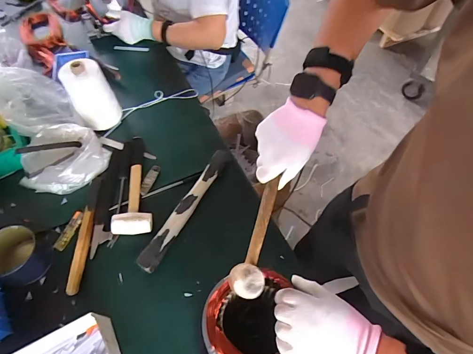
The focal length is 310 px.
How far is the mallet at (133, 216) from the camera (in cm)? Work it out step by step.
Opposite edges: (132, 165), (132, 235)
True size ≈ 15.7 cm
Size in pixels = 235 - 165 = 70 px
Depth = focal length · true size / size in pixels = 310 · 15.7 / 70 = 69.5 cm
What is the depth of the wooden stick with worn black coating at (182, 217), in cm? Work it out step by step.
Opposite edges: (223, 150), (142, 269)
True size ≈ 32.2 cm
Size in pixels = √((223 - 142)² + (269 - 150)²) = 144 px
Depth = focal length · true size / size in pixels = 310 · 32.2 / 144 = 69.3 cm
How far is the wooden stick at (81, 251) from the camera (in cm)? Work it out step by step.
Opposite edges: (91, 209), (70, 296)
True size ≈ 18.6 cm
Size in pixels = √((91 - 70)² + (296 - 209)²) = 89 px
Depth = focal length · true size / size in pixels = 310 · 18.6 / 89 = 64.8 cm
